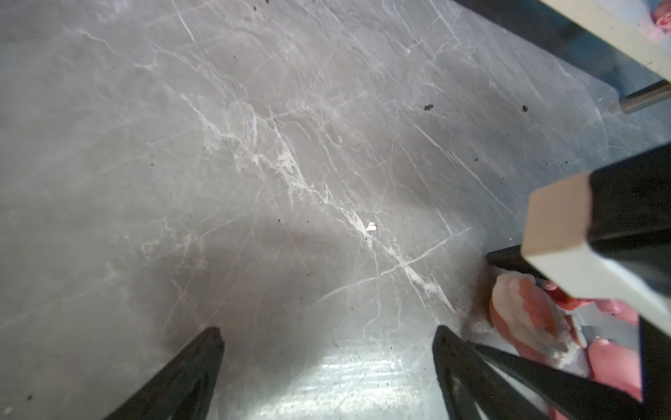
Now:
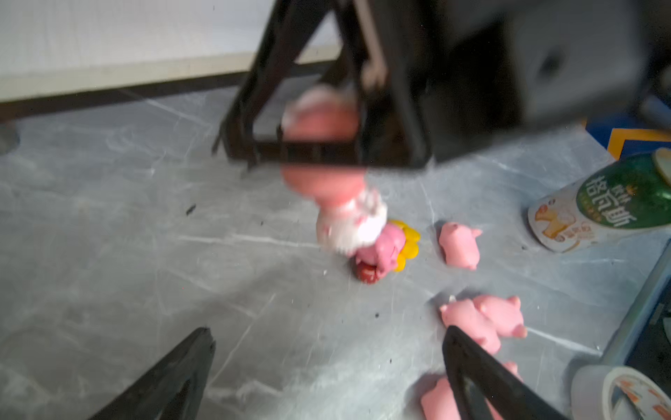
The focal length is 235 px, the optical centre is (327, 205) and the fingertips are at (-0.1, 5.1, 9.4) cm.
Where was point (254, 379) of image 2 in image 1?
[437, 284]
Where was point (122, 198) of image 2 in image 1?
[383, 59]
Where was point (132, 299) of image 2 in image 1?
[372, 151]
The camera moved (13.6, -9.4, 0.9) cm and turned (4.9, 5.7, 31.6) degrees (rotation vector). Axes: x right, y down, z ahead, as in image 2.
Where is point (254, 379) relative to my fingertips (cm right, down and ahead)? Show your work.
Match in image 1: (437, 284)
Lens distortion: small
Corrected for the turn = (437, 284) rotated by (-4.9, -5.7, -31.6) degrees = (442, 239)
Shift in x = 442 − 254 = 188 px
Pixels from centre = 442 − 327 = 115 px
Depth = (focal length × move right − pixels from centre × move ahead) ÷ shift = (235 × 13.6 − 115 × 0.9) ÷ 188 = (3196 − 103.5) ÷ 188 = 3092.5 ÷ 188 = 16.4 cm
Right of the camera ≈ -5.1 cm
Down from the camera ≈ 11.3 cm
Offset = (right, down, depth) − fingertips = (-5.1, 11.3, 16.4) − (-0.1, 5.1, 9.4) = (-5.0, 6.2, 7.0) cm
Would the fingertips close on that exact spot? no
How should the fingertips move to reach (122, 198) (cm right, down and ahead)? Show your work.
Match in image 1: (383, 59)
Lens distortion: small
Corrected for the turn = (383, 59) rotated by (-4.9, -5.7, -31.6) degrees = (283, 84)
Shift in x = 283 − 122 = 161 px
Pixels from centre = 283 − 327 = -44 px
Depth = (focal length × move right − pixels from centre × move ahead) ÷ shift = (235 × 13.6 − (-44) × 0.9) ÷ 161 = (3196 − (-39.6)) ÷ 161 = 3235.6 ÷ 161 = 20.1 cm
Right of the camera = (x − centre x) × depth ÷ focal length = (122 − 327) × 20.1 ÷ 235 = -17.5 cm
Down from the camera = (y − centre y) × depth ÷ focal length = (198 − 205) × 20.1 ÷ 235 = -0.6 cm
Offset = (right, down, depth) − fingertips = (-17.5, -0.6, 20.1) − (-0.1, 5.1, 9.4) = (-17.4, -5.7, 10.7) cm
Would the fingertips close on that exact spot? no
